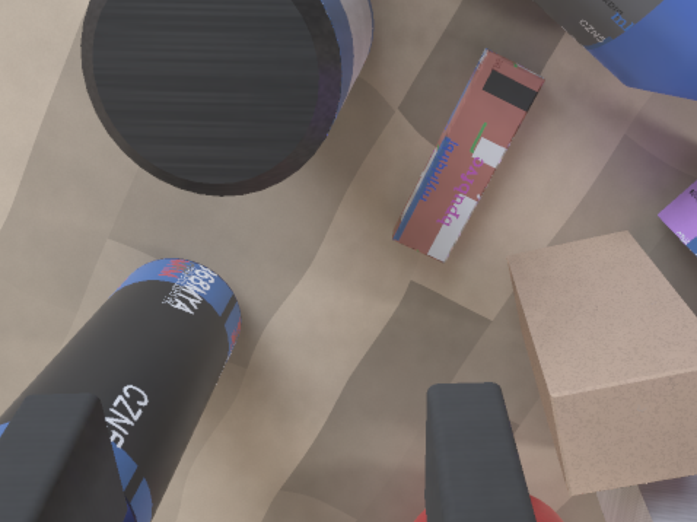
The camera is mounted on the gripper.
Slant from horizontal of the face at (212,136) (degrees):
0
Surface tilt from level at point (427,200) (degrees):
0
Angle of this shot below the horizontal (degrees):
67
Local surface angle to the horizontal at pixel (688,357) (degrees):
90
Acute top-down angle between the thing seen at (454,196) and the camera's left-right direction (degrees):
66
